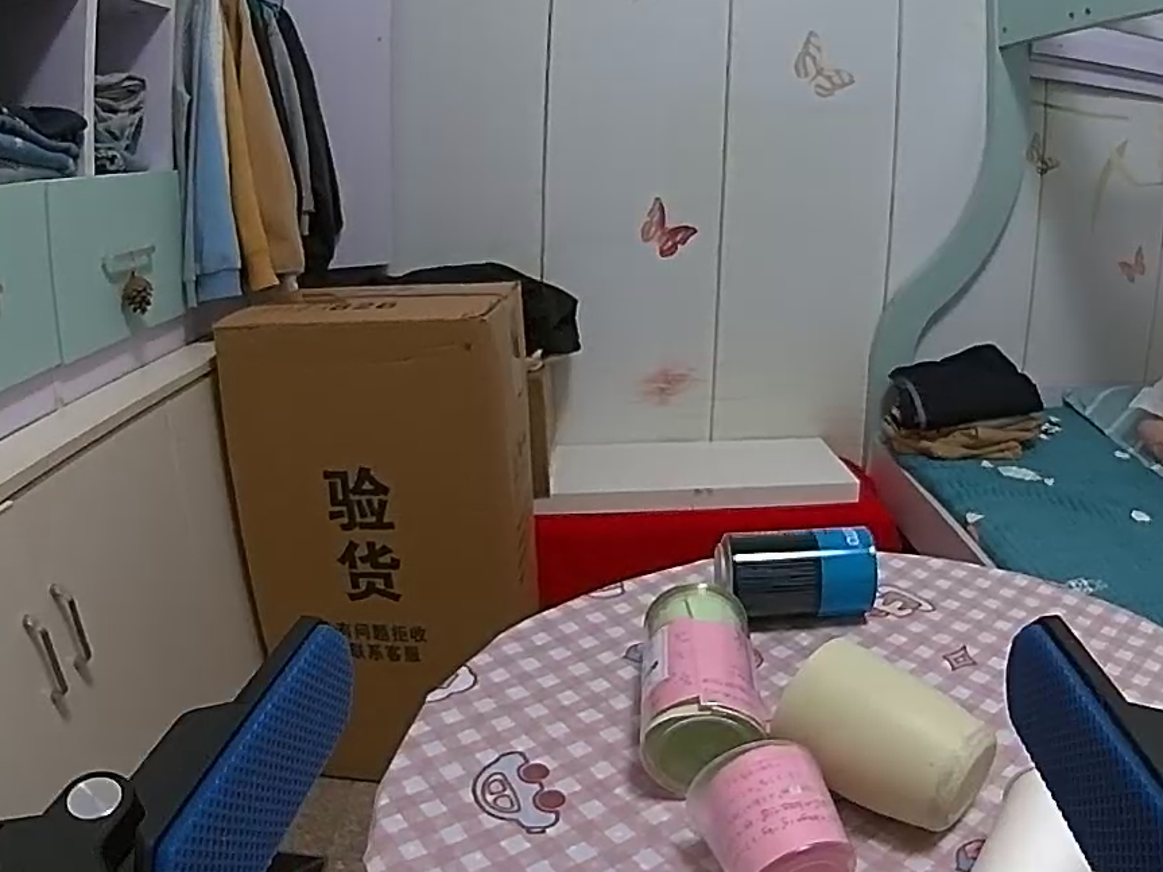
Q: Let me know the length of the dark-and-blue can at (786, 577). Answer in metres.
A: 0.11 m
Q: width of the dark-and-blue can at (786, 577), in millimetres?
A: 65 mm
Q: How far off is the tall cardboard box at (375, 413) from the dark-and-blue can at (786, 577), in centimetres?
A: 75 cm
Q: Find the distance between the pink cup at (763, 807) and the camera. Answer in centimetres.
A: 34 cm
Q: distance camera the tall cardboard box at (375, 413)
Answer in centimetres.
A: 111 cm
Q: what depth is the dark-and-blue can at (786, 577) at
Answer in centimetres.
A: 57 cm
